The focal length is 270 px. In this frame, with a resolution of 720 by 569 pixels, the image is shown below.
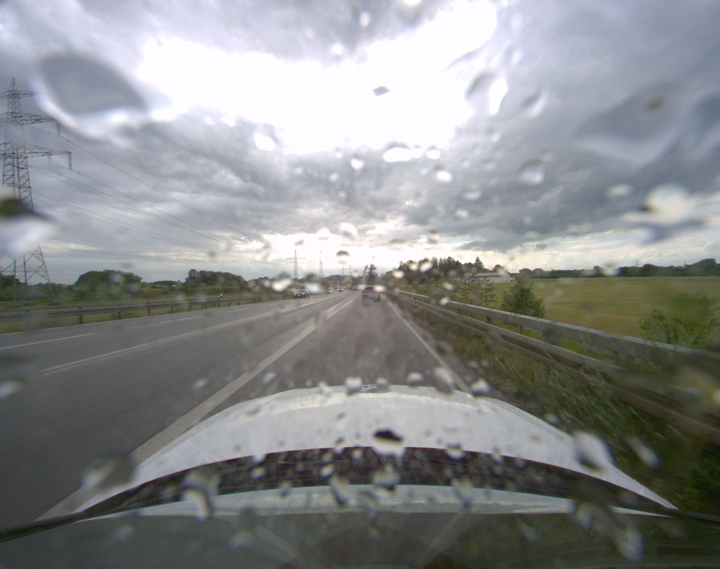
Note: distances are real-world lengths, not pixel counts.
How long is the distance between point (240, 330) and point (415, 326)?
625 centimetres

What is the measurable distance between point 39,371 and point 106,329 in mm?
6968

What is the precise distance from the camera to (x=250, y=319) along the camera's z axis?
12.6m

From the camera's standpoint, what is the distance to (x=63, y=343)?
7.80 m

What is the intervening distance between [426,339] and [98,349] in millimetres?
8336

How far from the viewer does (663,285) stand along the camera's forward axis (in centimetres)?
1010

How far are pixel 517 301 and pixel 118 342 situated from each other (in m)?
22.5

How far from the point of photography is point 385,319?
37.1 ft

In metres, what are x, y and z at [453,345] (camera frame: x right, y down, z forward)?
(2.13, 1.48, 6.47)

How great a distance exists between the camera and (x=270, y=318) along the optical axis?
42.7 feet

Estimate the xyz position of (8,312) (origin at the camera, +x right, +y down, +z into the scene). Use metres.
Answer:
(-14.19, 1.16, 10.72)

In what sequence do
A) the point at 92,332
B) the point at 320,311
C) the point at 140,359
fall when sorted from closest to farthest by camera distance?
the point at 140,359, the point at 92,332, the point at 320,311

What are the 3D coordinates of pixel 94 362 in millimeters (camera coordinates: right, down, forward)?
(-5551, 1615, 5527)

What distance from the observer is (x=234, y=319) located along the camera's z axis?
1311 cm

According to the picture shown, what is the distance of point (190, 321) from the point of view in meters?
12.5

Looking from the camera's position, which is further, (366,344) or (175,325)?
(175,325)

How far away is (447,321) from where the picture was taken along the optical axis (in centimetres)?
897

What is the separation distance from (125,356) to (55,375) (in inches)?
49.0

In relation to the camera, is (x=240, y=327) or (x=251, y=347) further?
(x=240, y=327)

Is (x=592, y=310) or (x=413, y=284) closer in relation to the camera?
(x=592, y=310)

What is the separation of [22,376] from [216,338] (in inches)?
141

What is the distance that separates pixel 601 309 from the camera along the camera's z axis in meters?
40.0

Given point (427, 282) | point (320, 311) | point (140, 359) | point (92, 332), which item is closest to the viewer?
point (140, 359)
